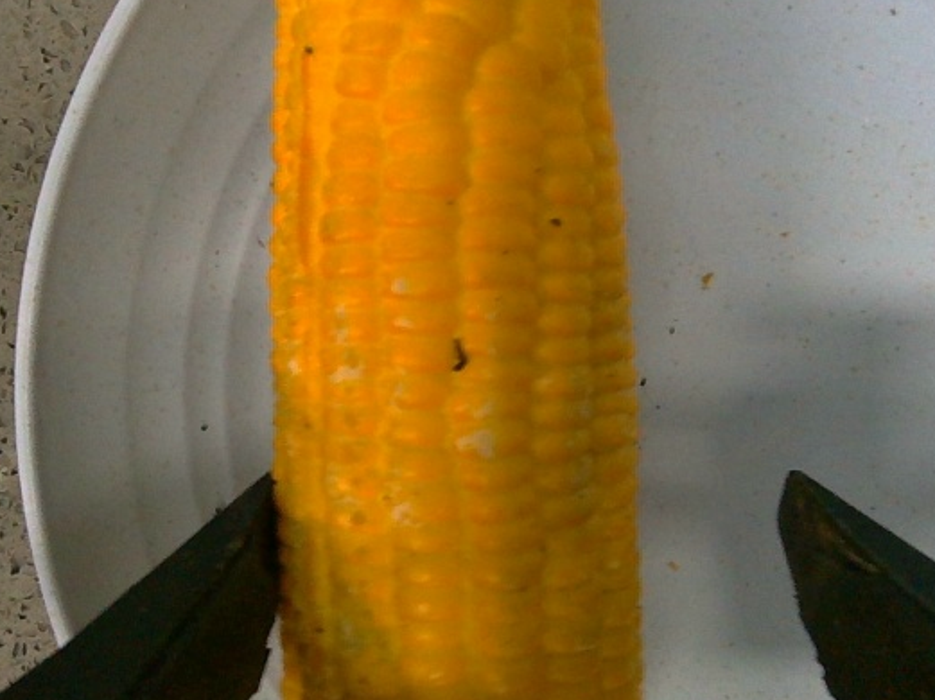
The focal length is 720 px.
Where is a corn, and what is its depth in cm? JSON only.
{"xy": [451, 338], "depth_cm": 7.5}
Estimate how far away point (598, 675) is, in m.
0.081
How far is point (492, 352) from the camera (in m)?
0.076
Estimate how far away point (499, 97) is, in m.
0.076
